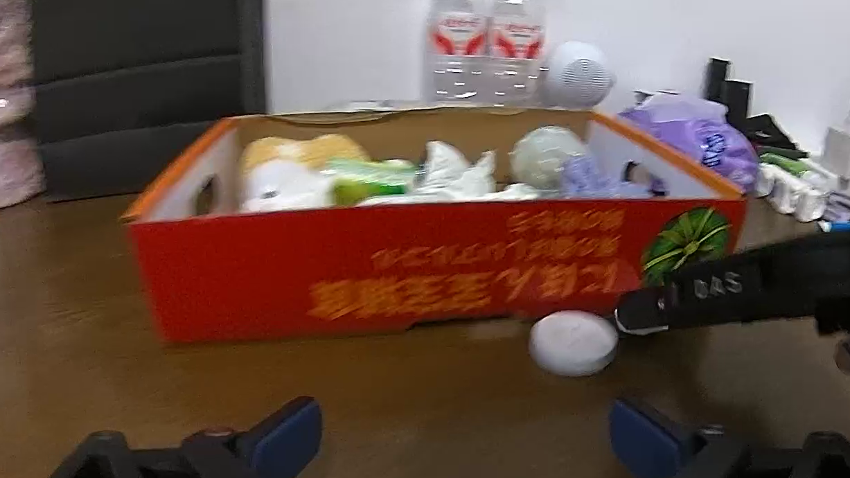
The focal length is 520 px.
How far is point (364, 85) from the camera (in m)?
0.555
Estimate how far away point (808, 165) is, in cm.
55.8
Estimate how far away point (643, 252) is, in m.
0.262
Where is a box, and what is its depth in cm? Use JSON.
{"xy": [222, 275], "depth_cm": 21.8}
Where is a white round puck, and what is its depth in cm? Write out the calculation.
Position in the image: (568, 343)
Edges: (530, 343), (616, 343)
Apparent size = 616 - 530 = 86 px
True size ≈ 4.2 cm
Depth = focal length * true size / apparent size = 520 * 4.2 / 86 = 25.4 cm
